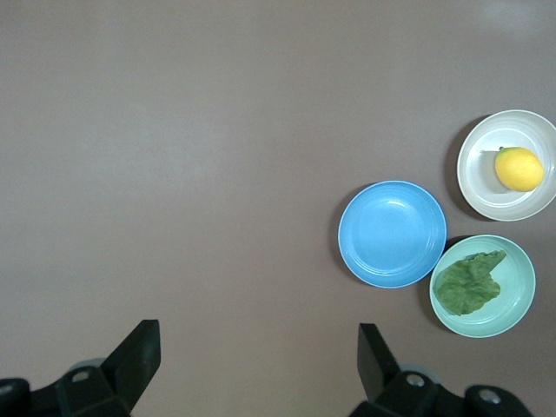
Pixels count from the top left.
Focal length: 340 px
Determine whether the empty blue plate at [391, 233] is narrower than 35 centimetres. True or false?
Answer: true
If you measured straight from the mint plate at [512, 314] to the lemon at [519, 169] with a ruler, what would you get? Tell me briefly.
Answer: Straight line: 27.9 centimetres.
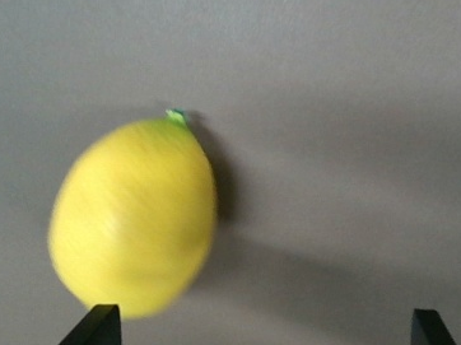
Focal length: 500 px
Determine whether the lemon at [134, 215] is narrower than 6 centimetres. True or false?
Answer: false
